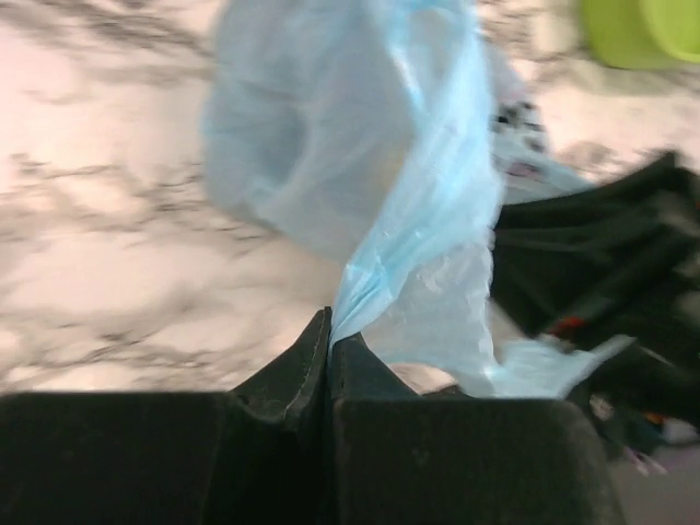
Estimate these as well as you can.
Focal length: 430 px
Between the spot at pixel [59, 19] and the spot at pixel [361, 311], the more distant from the lens is the spot at pixel [59, 19].
Between the spot at pixel [584, 47] and the spot at pixel [37, 27], the more distant from the lens is the spot at pixel [584, 47].
Between the spot at pixel [298, 308] and the spot at pixel [512, 37], the more distant from the lens is the spot at pixel [512, 37].
Measured from the camera, the spot at pixel [3, 187] is 251mm away.
